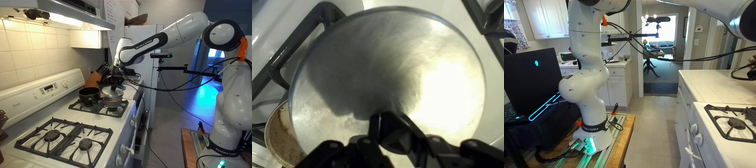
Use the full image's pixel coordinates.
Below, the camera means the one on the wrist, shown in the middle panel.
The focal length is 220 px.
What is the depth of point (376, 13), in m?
0.144
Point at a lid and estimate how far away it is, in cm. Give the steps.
Position in the image: (349, 64)
Endpoints: (292, 82), (483, 73)
Size in pixels = sqrt((483 - 292)**2 + (82 - 73)**2) = 191 px
Physical size ~ 14.0 cm
Depth = focal length * physical size / size in pixels = 220 * 14.0 / 191 = 16.1 cm
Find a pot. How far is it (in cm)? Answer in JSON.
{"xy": [284, 139], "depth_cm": 35.0}
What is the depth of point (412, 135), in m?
0.149
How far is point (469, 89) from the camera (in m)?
0.167
